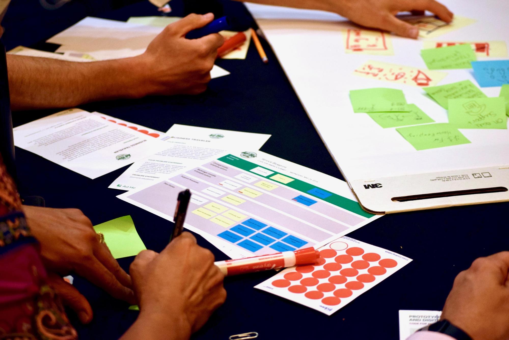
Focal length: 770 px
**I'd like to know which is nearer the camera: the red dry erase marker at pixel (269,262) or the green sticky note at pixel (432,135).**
The red dry erase marker sits closer.

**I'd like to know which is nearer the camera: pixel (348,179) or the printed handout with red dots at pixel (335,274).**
The printed handout with red dots at pixel (335,274) sits closer.

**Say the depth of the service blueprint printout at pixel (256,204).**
94.1 cm.

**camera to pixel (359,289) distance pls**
81.8 cm, roughly.

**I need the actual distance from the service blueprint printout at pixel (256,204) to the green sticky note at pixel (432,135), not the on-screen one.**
Straight line: 29.5 cm.

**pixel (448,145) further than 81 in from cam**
No

